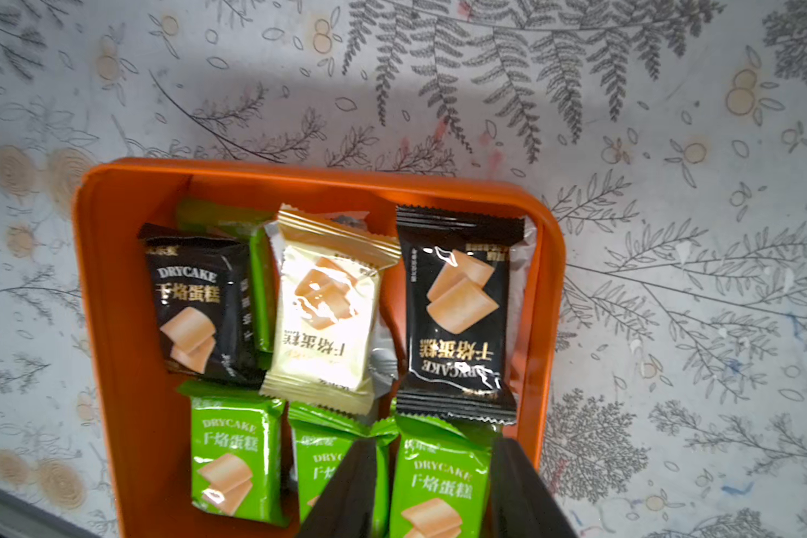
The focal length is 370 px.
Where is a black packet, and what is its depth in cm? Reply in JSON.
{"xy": [454, 244], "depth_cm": 14.7}
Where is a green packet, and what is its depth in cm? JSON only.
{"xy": [236, 419], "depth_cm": 17.7}
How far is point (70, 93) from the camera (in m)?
0.191
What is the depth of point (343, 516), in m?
0.068
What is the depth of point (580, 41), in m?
0.153
